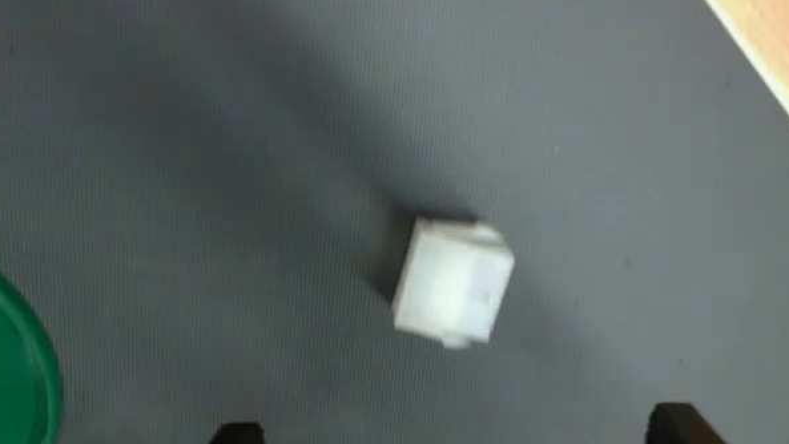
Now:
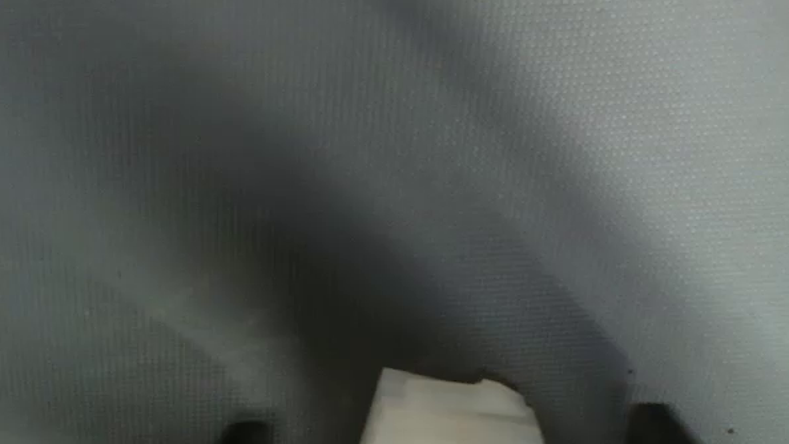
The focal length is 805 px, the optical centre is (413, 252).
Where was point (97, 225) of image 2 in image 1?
[252, 127]
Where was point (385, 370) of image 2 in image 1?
[418, 217]
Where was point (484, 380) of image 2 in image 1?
[479, 221]
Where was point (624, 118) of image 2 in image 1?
[555, 63]
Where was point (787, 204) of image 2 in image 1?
[648, 114]
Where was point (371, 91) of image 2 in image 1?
[414, 46]
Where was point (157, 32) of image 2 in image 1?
[297, 12]
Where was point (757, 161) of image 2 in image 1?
[629, 88]
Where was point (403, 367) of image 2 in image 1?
[428, 220]
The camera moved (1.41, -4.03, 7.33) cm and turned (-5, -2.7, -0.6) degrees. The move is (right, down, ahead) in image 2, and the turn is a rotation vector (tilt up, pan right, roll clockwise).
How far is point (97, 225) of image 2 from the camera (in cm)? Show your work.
Same point in image 1: (252, 127)
Lens distortion: small
Without the rotation = (252, 127) rotated by (5, 2.7, 0.6) degrees = (290, 54)
Shift in x = 290 - 97 = 193 px
Pixels from centre = 290 - 413 = -123 px
Depth = (focal length * move right - pixels from centre * move ahead) / shift = (805 * 1.41 - (-123) * 7.33) / 193 = (1135.05 - (-901.59)) / 193 = 2036.64 / 193 = 10.6 cm
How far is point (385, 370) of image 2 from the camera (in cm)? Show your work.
Same point in image 1: (418, 217)
Lens distortion: small
Without the rotation = (418, 217) rotated by (5, 2.7, 0.6) degrees = (457, 146)
Shift in y = 146 - 370 = -224 px
Pixels from centre = 146 - 252 = -106 px
Depth = (focal length * move down - pixels from centre * move ahead) / shift = (805 * (-4.03) - (-106) * 7.33) / (-224) = (-3244.15 - (-776.98)) / (-224) = -2467.17 / (-224) = 11.0 cm
